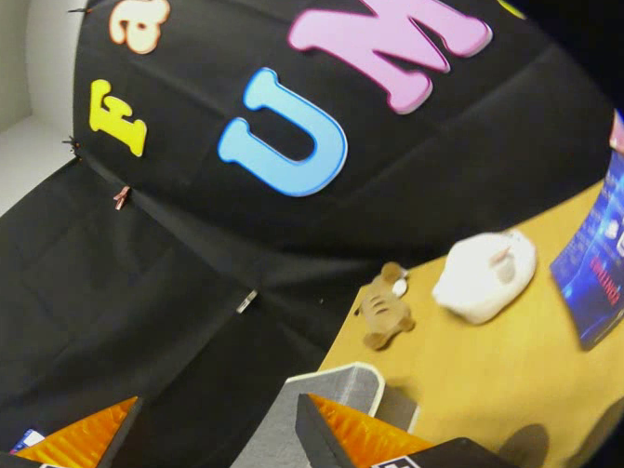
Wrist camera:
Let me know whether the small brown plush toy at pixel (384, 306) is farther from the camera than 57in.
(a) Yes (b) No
b
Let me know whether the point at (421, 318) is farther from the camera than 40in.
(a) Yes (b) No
b
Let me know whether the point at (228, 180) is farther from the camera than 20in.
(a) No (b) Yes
b
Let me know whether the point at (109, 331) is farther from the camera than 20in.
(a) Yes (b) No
a
